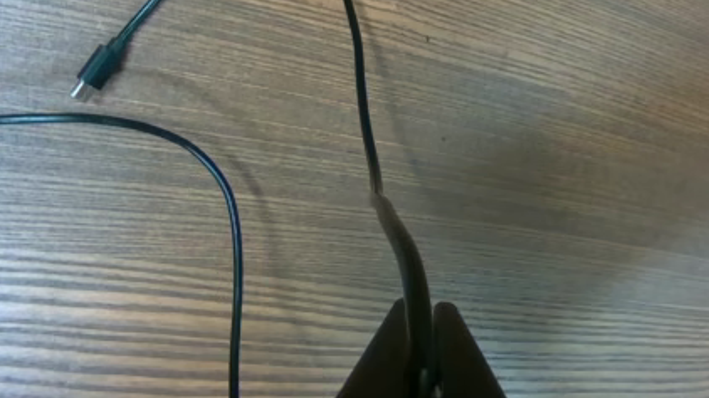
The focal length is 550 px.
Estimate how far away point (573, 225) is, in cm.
32.4
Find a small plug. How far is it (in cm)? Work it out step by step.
Location: (103, 64)
Edges: (76, 98), (119, 44)
Apparent size = √((119 − 76)² + (98 − 44)²) = 69 px
True size ≈ 2.7 cm
Distance = focal length × true size / apparent size = 550 × 2.7 / 69 = 21.5 cm
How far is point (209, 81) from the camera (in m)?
0.23
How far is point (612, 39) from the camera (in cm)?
31.0
